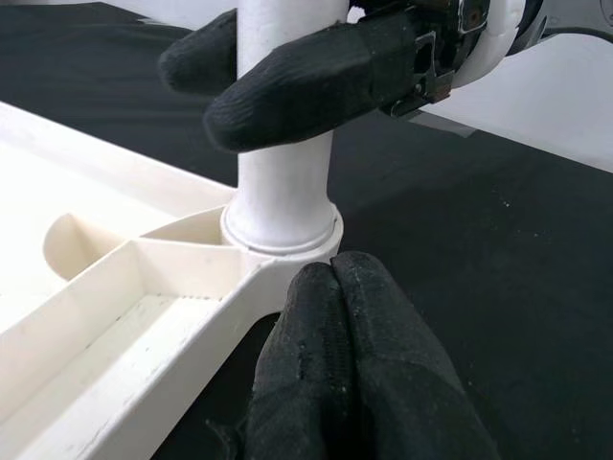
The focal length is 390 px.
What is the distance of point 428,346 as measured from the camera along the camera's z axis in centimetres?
6.2

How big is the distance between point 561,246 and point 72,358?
299 millimetres

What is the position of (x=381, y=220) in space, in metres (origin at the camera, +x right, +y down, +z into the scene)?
(0.051, -0.006, 0.264)

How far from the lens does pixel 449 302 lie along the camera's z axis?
215mm

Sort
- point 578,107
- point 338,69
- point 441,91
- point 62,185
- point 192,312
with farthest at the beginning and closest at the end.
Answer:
point 578,107, point 62,185, point 192,312, point 441,91, point 338,69

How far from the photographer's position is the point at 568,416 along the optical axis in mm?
173

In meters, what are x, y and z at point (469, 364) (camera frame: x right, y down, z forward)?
(0.080, 0.065, 0.187)

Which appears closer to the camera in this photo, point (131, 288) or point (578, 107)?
point (131, 288)

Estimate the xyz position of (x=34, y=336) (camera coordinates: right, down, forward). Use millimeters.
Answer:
(-99, 39, 140)

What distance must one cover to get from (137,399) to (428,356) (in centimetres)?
9.2

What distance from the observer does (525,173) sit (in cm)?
34.5

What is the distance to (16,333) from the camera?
0.133 meters

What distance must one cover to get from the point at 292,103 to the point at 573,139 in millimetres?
410

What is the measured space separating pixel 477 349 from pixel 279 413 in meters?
0.169

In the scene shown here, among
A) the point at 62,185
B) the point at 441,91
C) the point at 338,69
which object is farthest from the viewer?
the point at 62,185

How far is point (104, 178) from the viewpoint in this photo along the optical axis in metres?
0.246

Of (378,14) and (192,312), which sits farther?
(192,312)

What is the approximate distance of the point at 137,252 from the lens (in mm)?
174

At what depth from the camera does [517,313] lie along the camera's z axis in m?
0.215

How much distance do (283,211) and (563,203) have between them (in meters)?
0.268

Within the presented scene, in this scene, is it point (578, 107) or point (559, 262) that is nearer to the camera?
point (559, 262)

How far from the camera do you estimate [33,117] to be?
0.254 m

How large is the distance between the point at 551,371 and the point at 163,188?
0.228m
